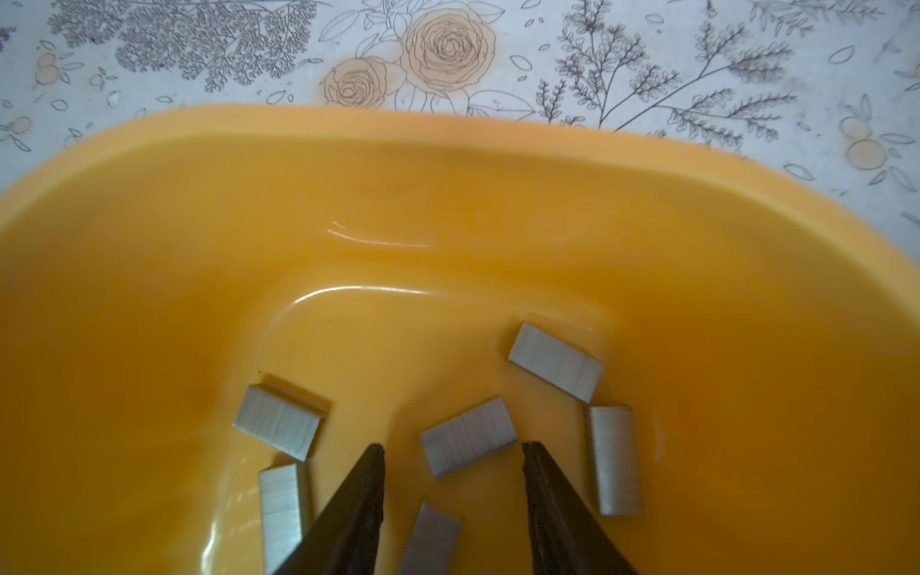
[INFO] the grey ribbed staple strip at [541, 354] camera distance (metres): 0.100
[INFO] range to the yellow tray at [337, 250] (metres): 0.097
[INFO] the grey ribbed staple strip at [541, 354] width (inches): 0.5
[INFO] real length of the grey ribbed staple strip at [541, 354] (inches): 1.1
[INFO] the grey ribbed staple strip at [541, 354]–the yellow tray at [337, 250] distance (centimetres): 6.9
